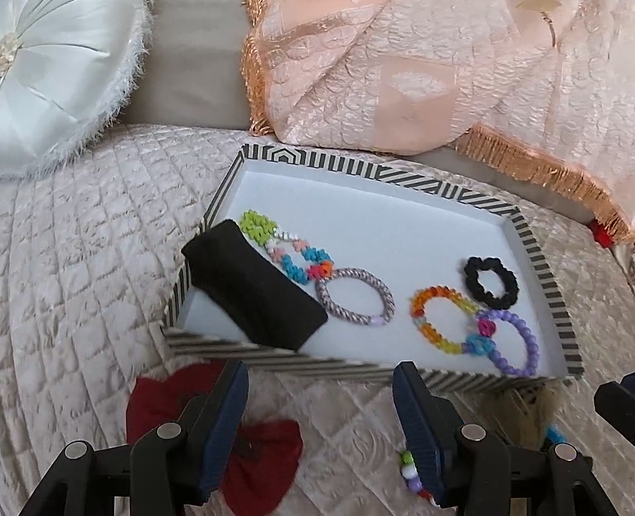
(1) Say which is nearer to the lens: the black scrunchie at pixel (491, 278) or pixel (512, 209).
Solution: the black scrunchie at pixel (491, 278)
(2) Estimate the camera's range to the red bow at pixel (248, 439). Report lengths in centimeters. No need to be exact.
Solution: 16 centimeters
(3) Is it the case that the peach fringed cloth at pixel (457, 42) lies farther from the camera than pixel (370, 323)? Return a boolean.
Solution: true
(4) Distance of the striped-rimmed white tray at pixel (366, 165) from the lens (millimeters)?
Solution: 344 millimeters
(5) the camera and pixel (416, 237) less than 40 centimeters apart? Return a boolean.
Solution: true
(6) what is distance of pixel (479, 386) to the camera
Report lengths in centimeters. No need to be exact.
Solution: 21 centimeters
